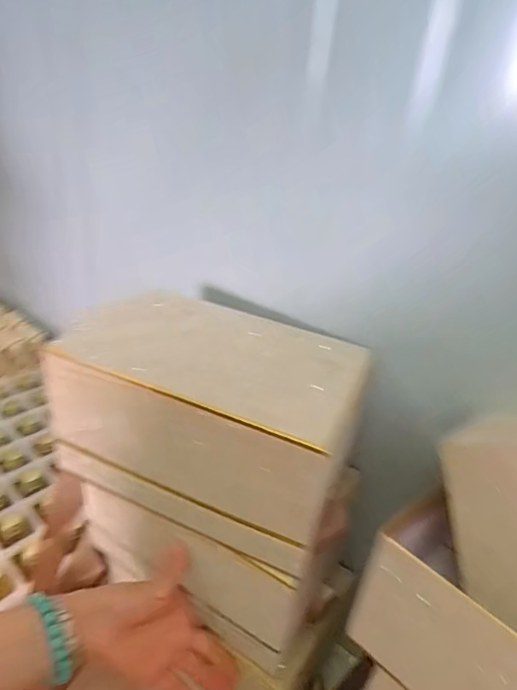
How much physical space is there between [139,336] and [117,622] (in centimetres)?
25.3

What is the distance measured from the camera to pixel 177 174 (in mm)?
1016

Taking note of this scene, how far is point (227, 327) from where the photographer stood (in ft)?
1.46

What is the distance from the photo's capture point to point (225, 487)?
37.5 centimetres

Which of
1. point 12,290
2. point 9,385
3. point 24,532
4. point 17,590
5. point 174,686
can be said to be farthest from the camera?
point 12,290

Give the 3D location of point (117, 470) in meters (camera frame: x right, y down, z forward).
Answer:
(-0.125, 0.112, 0.425)

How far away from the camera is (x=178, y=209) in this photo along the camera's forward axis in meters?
1.12

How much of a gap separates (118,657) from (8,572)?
187 mm

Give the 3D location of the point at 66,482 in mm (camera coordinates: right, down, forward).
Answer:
(-242, 174, 604)

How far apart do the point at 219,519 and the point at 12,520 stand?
33.5cm

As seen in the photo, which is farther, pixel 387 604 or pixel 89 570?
pixel 89 570

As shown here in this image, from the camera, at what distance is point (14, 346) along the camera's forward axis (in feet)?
2.73

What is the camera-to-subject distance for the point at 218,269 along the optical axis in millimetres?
1375

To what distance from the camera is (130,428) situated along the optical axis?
396 mm

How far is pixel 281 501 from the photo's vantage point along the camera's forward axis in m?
0.35

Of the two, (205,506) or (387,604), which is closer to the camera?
(387,604)

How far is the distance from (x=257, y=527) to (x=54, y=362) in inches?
8.33

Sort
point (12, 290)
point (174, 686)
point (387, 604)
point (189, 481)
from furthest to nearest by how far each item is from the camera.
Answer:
point (12, 290) > point (174, 686) > point (189, 481) > point (387, 604)

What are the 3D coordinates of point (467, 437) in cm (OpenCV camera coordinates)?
(14.7, 6.5, 33.7)

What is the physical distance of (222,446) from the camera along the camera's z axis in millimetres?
358

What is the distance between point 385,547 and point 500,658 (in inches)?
3.15

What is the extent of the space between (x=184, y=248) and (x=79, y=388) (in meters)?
0.93

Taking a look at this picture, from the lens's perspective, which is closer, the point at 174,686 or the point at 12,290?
the point at 174,686
